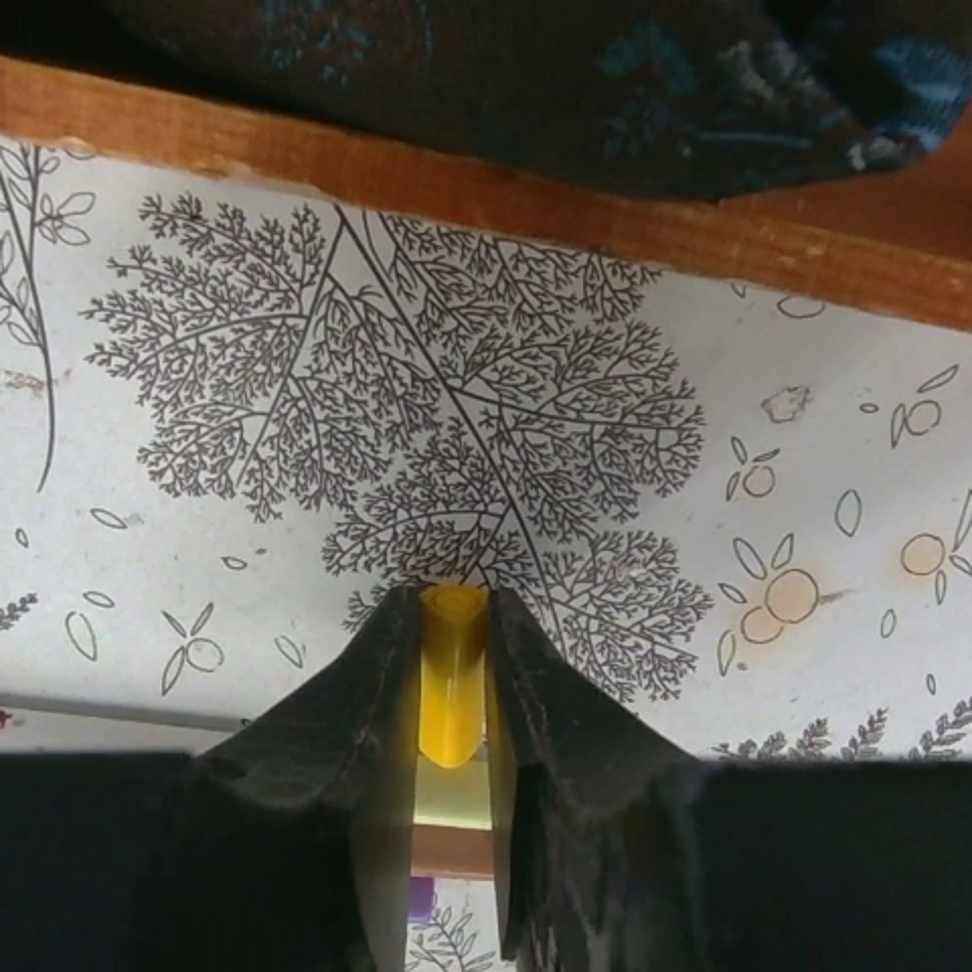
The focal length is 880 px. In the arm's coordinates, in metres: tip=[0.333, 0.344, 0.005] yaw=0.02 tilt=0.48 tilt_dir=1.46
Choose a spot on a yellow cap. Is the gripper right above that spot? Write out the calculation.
Yellow cap: pixel (452, 602)
Going straight down, the gripper lands at: (452, 598)
Offset right in the picture ≈ 0.000 m
Offset up in the picture ≈ 0.002 m
Picture right, in the arm's axes = (cos(yaw), sin(yaw)) = (cos(0.02), sin(0.02)) = (1.000, 0.020)
Picture up, in the arm's axes = (-sin(yaw), cos(yaw)) = (-0.020, 1.000)
Move = offset right × picture right + offset up × picture up = 0.000 × (1.000, 0.020) + 0.002 × (-0.020, 1.000) = (0.000, 0.002) m
New position = tip + move = (0.333, 0.344) + (0.000, 0.002) = (0.333, 0.346) m
Length of the move = √(0.000² + 0.002²) = 0.002 m
Lined up (within 0.02 m)? 0.002 < 0.02, so yes
